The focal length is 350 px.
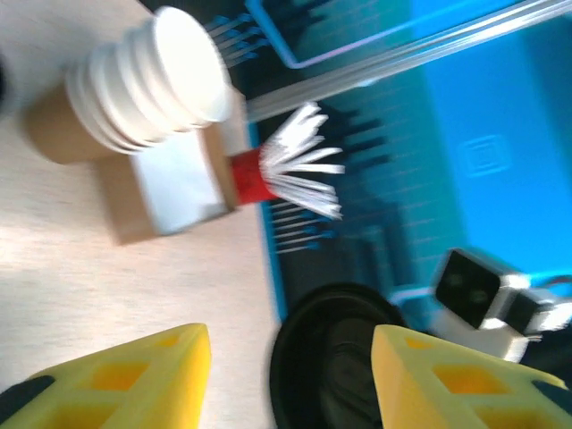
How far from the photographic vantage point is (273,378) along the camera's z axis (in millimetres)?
193

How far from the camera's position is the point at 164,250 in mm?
458

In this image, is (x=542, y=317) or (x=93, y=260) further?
(x=93, y=260)

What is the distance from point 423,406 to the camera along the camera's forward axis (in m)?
0.060

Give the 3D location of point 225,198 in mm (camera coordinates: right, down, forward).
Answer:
(-97, -24, 563)

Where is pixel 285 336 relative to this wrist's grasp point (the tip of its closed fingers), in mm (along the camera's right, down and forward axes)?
(-1, 37, 109)

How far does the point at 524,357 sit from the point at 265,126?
29.41 inches

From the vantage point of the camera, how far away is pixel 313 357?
0.208 meters

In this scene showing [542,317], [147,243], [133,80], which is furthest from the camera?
[147,243]

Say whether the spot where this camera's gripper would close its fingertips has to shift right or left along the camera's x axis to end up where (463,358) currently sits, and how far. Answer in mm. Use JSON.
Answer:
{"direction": "right", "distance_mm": 35}

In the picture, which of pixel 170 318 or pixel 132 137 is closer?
pixel 132 137

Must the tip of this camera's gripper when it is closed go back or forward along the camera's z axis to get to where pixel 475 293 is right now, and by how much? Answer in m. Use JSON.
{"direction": "forward", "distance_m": 0.119}

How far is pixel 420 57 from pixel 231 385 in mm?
748

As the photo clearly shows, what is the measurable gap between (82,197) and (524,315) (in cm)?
39.1

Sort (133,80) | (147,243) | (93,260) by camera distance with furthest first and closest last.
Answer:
(147,243) > (93,260) > (133,80)

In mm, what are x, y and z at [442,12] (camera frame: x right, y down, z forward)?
(310, -397, 679)

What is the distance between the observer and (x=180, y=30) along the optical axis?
0.887 ft

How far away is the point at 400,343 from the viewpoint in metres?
0.077

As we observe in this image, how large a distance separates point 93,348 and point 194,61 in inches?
11.10

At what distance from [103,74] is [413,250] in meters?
0.639

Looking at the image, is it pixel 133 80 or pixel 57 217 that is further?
pixel 57 217

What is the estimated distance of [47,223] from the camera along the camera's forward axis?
12.51 inches

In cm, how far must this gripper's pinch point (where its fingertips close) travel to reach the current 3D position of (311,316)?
11.4

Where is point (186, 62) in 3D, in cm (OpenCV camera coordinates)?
(-7.7, -11.8, 26.8)

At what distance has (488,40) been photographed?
0.723m

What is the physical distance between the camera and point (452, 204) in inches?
27.78

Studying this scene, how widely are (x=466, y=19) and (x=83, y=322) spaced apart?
846 millimetres
